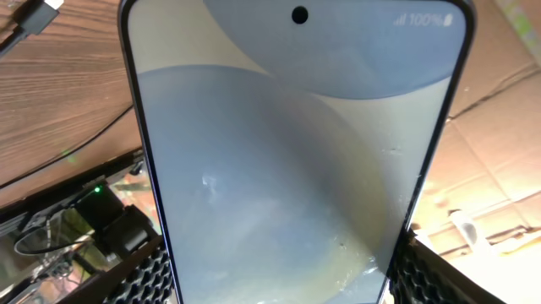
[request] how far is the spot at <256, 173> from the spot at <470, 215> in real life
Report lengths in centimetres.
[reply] 101.3
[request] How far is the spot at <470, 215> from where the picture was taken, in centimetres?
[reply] 84.8
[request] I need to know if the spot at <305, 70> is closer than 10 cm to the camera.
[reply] yes
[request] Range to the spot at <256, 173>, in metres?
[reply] 0.073
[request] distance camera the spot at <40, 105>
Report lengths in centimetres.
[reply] 24.2
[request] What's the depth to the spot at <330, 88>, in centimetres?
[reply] 6.2
